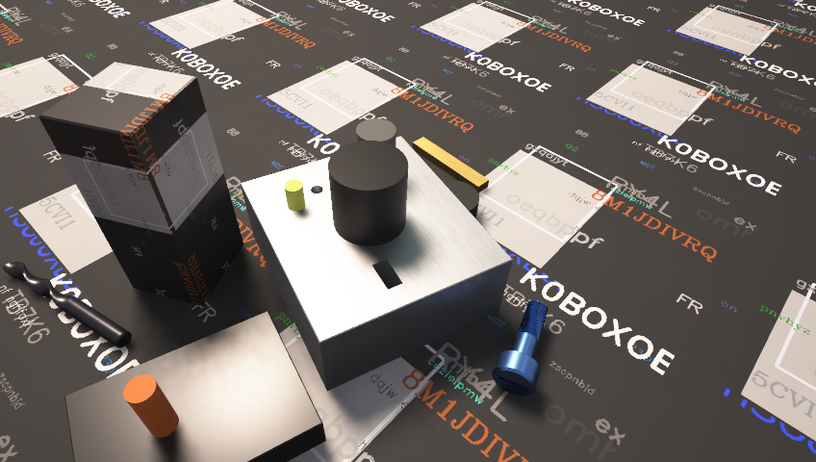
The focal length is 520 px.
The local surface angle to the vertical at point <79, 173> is 0°.
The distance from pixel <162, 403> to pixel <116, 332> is 8.2 centimetres.
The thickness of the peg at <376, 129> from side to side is 2.3 centimetres.
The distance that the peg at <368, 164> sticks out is 3.9 centimetres.
